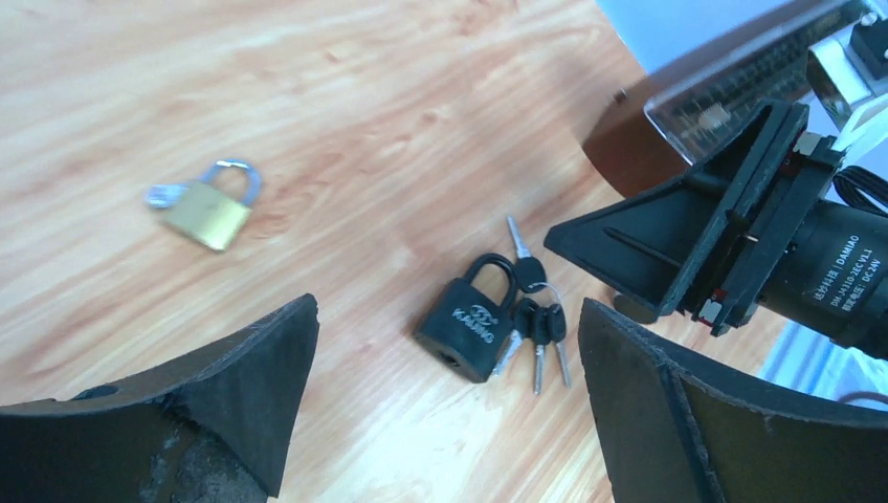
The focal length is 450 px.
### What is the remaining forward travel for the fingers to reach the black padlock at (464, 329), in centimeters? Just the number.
6.5

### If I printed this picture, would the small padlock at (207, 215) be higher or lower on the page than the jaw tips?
higher

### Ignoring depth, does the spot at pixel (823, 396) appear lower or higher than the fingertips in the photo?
lower

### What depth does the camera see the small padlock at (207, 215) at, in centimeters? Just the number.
26.0

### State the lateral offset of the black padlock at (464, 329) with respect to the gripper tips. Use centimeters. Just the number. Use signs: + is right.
0.9

